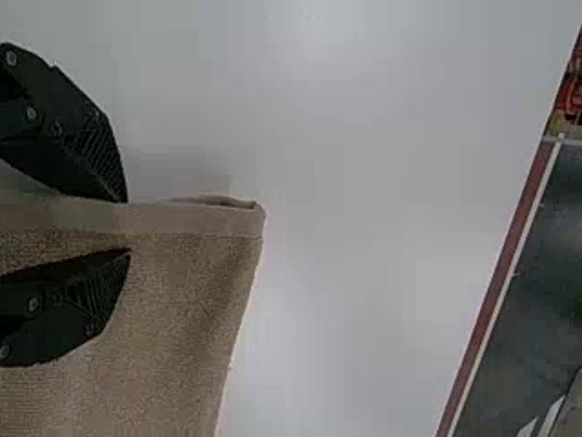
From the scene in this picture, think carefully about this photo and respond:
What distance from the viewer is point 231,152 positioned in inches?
8.81

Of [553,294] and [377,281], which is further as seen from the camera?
[553,294]

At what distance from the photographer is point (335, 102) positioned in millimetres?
259

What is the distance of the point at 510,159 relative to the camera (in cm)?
43.2

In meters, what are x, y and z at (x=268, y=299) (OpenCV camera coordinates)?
(-0.017, 0.058, 0.283)

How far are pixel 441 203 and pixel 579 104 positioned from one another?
3.969 ft

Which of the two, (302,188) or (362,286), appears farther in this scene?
(362,286)

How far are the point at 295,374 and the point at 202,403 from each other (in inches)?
3.92

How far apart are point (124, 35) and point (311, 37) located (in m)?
0.11

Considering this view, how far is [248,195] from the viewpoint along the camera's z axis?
24.2cm

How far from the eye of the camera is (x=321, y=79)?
0.25 metres

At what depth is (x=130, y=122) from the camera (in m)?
0.18

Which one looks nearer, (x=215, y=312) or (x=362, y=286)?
(x=215, y=312)

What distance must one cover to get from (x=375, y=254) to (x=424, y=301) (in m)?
0.12

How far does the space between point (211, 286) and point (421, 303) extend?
26.4 cm

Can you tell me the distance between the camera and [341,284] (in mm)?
328

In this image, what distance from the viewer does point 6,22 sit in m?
0.14

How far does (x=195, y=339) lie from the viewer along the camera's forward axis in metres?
0.24

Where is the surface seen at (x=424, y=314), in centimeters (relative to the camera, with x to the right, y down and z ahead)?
(14.3, 10.3, 43.4)

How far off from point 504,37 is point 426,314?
277 mm

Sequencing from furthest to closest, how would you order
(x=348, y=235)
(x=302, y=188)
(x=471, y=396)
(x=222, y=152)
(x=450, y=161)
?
(x=471, y=396), (x=450, y=161), (x=348, y=235), (x=302, y=188), (x=222, y=152)

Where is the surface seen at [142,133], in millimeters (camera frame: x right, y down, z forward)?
(-73, -42, 189)

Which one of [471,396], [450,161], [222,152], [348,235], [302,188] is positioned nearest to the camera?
[222,152]
